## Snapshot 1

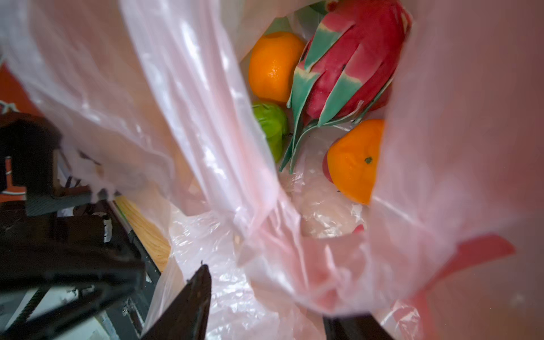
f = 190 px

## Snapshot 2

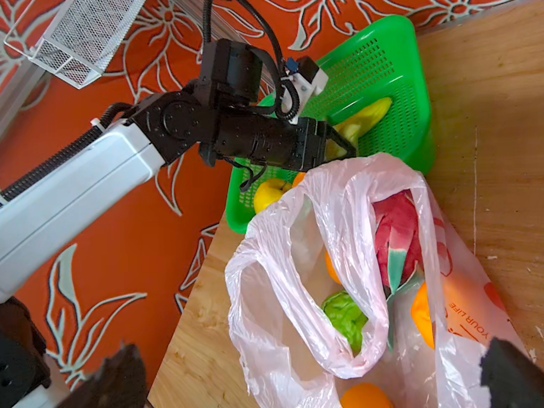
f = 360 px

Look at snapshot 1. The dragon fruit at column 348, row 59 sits 15.2cm from the camera.
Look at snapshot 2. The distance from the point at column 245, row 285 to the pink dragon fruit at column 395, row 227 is 17.1cm.
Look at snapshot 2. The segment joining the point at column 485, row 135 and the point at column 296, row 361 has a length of 33.8cm.
